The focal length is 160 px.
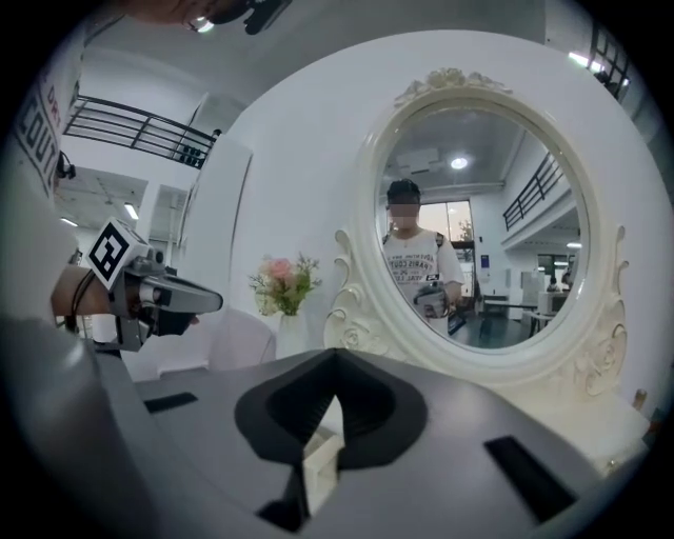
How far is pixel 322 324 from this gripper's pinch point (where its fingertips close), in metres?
0.316

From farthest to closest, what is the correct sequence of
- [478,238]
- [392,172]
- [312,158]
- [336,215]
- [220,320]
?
1. [220,320]
2. [312,158]
3. [336,215]
4. [392,172]
5. [478,238]

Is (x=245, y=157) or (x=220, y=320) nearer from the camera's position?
(x=220, y=320)

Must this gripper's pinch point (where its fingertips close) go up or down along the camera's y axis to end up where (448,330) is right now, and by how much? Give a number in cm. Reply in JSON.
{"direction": "down", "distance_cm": 5.3}

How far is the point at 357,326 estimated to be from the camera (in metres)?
0.301

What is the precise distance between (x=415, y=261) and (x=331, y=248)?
0.202 m

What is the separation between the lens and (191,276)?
0.634m

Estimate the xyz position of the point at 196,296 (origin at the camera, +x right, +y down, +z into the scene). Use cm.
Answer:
(-17.7, 3.2, 15.8)

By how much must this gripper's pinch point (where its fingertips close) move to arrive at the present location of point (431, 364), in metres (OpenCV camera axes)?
(0.160, 0.102, 0.111)

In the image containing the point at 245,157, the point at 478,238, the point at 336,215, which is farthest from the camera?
the point at 245,157

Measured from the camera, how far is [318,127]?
47.2 cm

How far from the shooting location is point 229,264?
790mm

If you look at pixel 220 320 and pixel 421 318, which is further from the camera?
pixel 220 320

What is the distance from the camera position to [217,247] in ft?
2.429

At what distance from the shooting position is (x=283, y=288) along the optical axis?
0.321 metres

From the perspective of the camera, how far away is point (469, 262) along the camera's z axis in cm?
24.0

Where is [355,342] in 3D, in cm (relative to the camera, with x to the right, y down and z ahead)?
(3.3, 13.8, 28.9)

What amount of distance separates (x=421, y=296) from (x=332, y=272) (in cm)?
21.2

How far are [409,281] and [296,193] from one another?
1.485ft

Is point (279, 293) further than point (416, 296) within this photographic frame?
Yes

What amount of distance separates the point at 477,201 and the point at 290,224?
507 millimetres

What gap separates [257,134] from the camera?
2.779ft

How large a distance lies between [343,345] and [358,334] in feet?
0.150

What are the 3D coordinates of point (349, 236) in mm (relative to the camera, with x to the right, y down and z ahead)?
(23, -72, 323)

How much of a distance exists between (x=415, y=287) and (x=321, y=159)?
46.4cm

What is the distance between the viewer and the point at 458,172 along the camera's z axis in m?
0.250

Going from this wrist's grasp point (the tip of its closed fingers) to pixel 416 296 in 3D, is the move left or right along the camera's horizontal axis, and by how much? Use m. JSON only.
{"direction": "right", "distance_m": 0.153}
